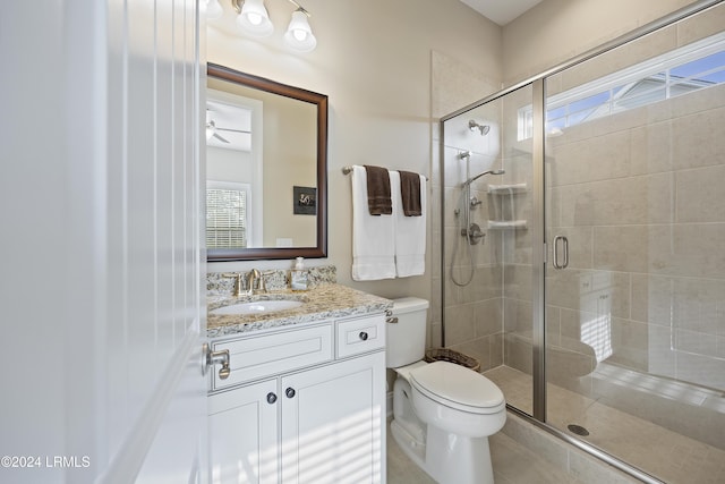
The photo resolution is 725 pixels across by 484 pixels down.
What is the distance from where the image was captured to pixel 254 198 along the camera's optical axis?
1.46m

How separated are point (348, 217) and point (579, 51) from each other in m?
2.02

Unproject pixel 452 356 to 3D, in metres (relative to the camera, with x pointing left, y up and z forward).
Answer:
(-0.59, -0.75, 1.92)

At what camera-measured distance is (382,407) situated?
1.23 m

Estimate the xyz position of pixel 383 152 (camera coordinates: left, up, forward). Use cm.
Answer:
(-13, 57, 188)

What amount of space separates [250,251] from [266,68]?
0.93m

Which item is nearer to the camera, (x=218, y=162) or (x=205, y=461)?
(x=205, y=461)

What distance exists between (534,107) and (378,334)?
1.60m

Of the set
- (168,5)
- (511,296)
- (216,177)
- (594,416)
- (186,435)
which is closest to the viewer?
(168,5)

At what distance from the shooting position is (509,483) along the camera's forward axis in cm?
138

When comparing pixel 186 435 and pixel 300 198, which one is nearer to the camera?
pixel 186 435

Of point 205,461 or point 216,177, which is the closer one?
point 205,461

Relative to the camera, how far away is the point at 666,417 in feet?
5.16

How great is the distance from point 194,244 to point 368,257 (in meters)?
1.23

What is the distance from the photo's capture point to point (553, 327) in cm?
176

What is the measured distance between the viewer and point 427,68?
2084 mm

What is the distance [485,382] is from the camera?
1397 millimetres

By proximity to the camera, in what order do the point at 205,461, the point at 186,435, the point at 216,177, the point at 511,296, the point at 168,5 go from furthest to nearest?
1. the point at 511,296
2. the point at 216,177
3. the point at 205,461
4. the point at 186,435
5. the point at 168,5

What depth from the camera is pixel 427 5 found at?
2072mm

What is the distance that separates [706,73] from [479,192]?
1.19 metres

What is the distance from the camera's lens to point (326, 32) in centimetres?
167

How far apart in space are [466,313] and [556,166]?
3.75ft

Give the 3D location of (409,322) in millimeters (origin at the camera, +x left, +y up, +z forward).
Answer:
(-269, -460, 1679)
